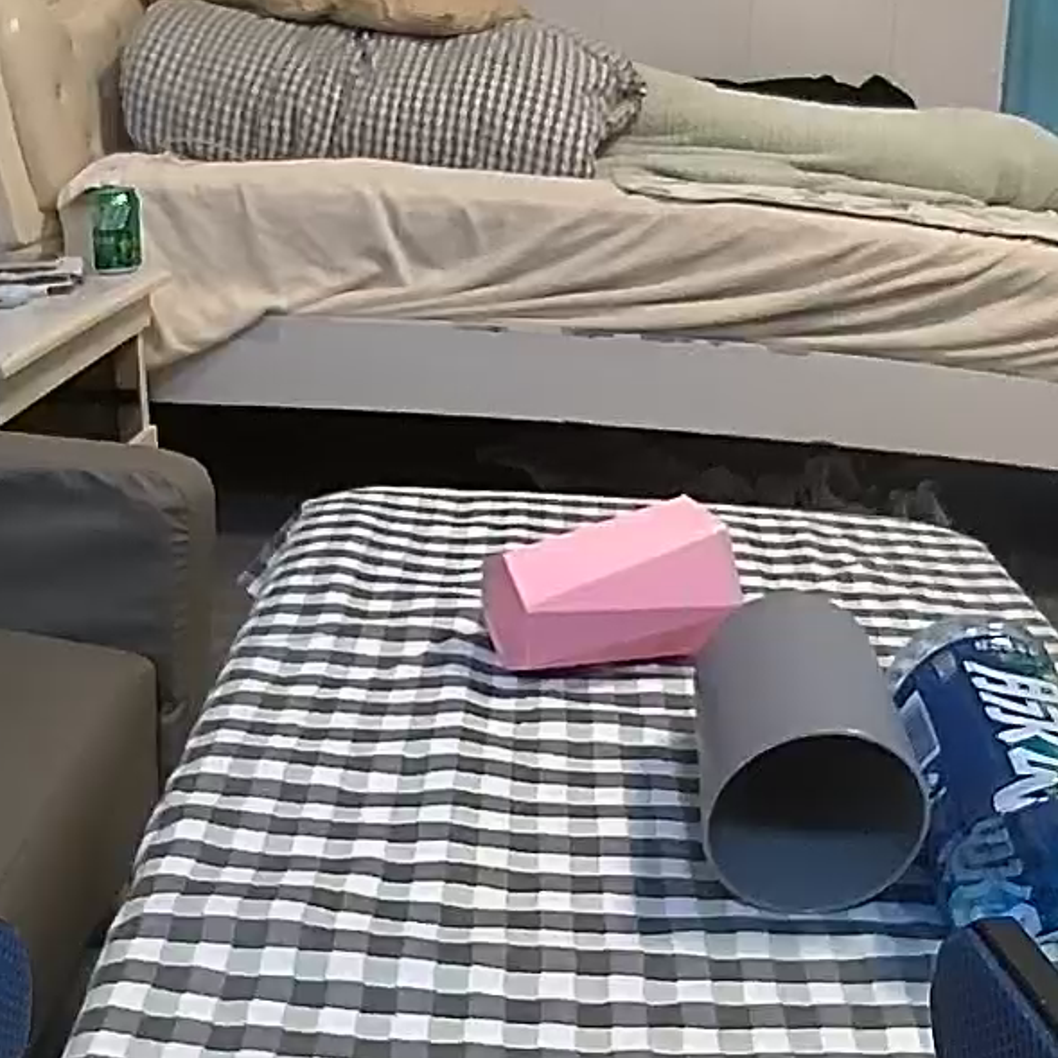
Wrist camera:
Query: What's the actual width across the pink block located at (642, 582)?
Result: roughly 58 mm
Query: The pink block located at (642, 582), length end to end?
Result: roughly 105 mm
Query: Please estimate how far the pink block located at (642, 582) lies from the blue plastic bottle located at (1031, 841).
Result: roughly 196 mm
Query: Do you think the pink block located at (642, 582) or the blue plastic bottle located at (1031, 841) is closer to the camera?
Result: the blue plastic bottle
